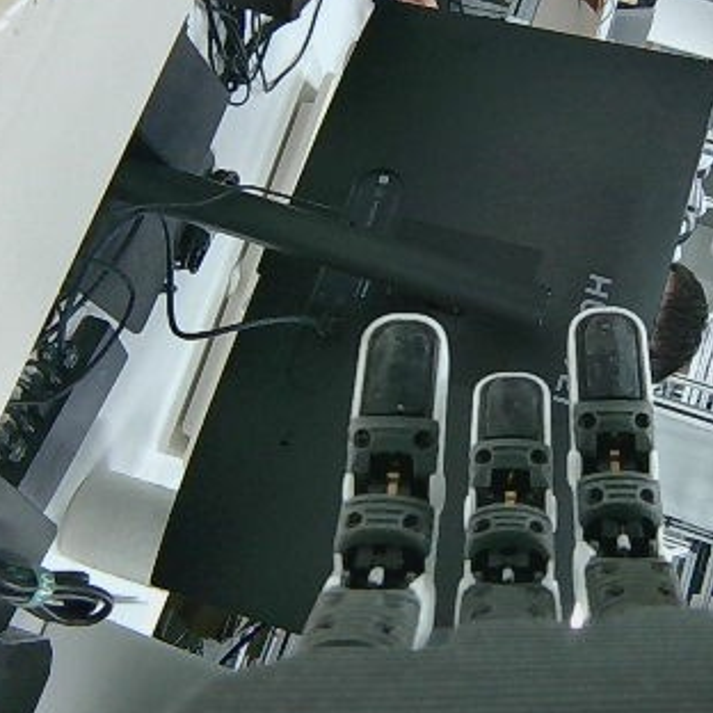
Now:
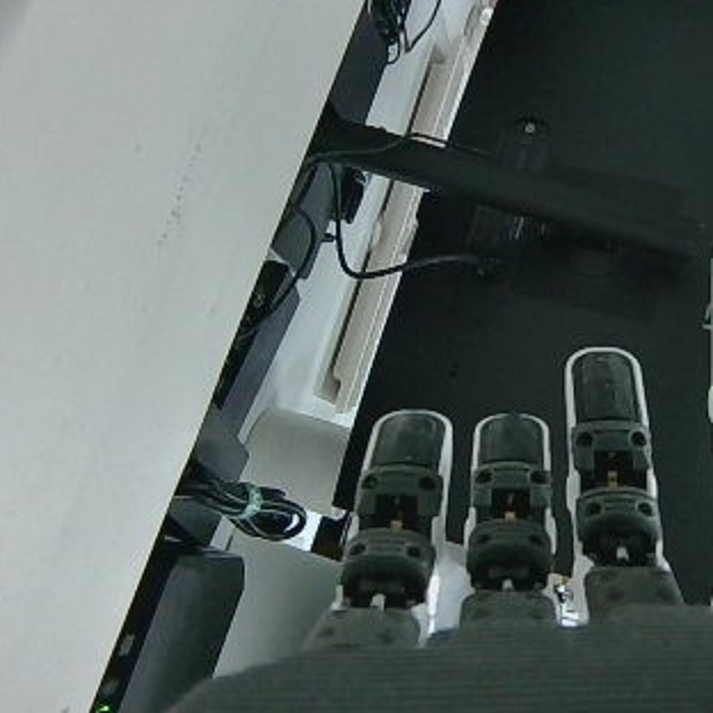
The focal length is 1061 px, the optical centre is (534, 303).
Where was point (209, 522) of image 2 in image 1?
[0, 605]
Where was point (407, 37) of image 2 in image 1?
[266, 77]
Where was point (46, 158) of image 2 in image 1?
out of view
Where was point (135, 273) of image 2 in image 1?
out of view
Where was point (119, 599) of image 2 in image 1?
out of view
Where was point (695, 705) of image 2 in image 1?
on the gripper
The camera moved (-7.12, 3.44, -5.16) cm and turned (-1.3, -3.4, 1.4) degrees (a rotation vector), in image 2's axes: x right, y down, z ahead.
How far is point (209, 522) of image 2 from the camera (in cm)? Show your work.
Same point in image 1: (0, 605)
Lens distortion: small
With the camera's turn undone = (0, 605) rotated by (1.3, 3.4, -1.4) degrees = (87, 583)
Parallax in x = 87 - 209 = -122 px
Pixels from centre = 87 - 534 = -447 px
Depth = (focal length × move right - pixels from centre × move ahead) / parallax = (1061 × (-7.12) - (-447) × (-5.16)) / (-122) = (-7554.32 - 2306.52) / (-122) = -9860.84 / (-122) = 80.8 cm
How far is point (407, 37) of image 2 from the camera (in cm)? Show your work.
Same point in image 1: (266, 77)
Lens distortion: small
With the camera's turn undone = (266, 77) rotated by (1.3, 3.4, -1.4) degrees = (325, 61)
Parallax in x = 325 - 407 = -82 px
Pixels from centre = 325 - 534 = -209 px
Depth = (focal length × move right - pixels from centre × move ahead) / parallax = (1061 × (-7.12) - (-209) × (-5.16)) / (-82) = (-7554.32 - 1078.44) / (-82) = -8632.76 / (-82) = 105.3 cm
